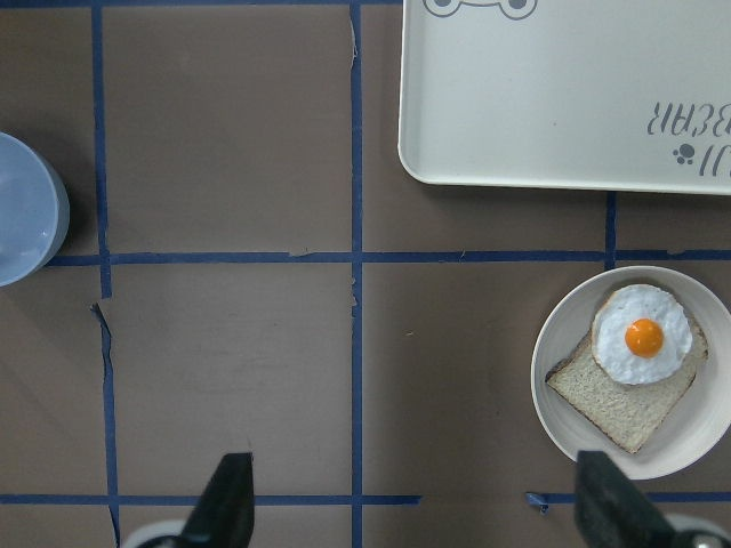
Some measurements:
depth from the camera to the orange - not visible
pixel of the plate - column 565, row 428
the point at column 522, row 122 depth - 49.5cm
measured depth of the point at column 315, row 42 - 49.3cm
